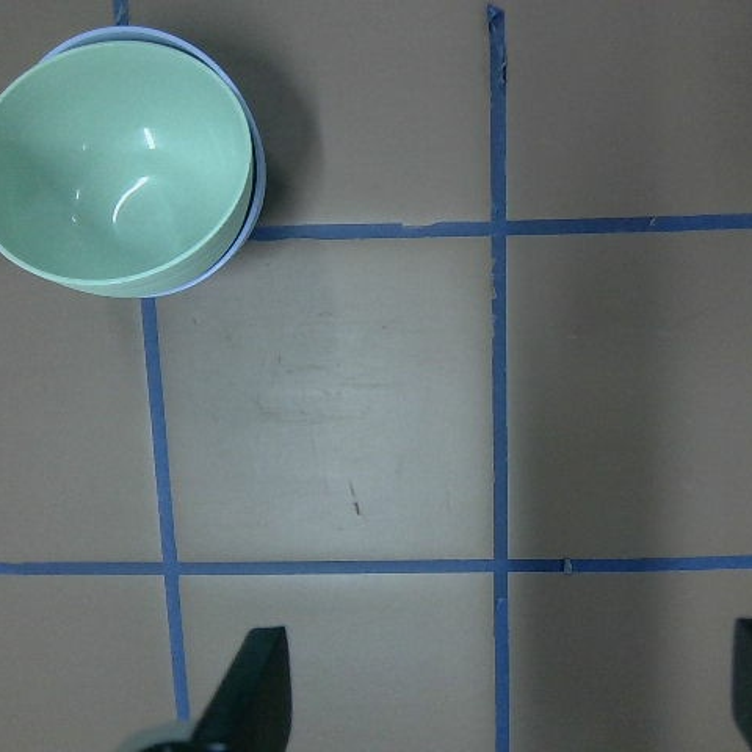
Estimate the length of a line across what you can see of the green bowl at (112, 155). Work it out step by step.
True size: about 14.4 cm
Edge pixels: (101, 293), (120, 41)
Size in pixels = sqrt((120 - 101)^2 + (293 - 41)^2) = 253 px
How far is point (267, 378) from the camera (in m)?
0.505
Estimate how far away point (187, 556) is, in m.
0.529
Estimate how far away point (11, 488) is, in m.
0.523
